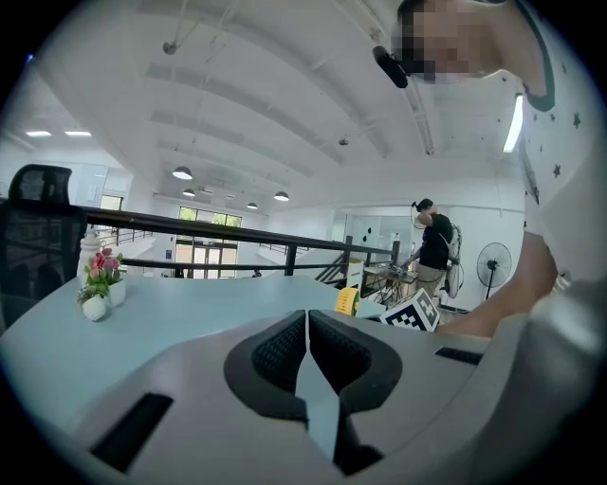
Operator: please estimate depth for the person at x=435, y=242
[cm] Write numbers in words.
Robot: one hundred twenty-nine centimetres
Operator: depth from camera for the fan
[cm] Write numbers in words.
Robot: twenty-eight centimetres
Operator: Which is further into the scene, the point at x=226, y=134 or the point at x=205, y=310?
Robot: the point at x=226, y=134
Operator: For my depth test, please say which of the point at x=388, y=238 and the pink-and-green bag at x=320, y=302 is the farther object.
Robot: not in view
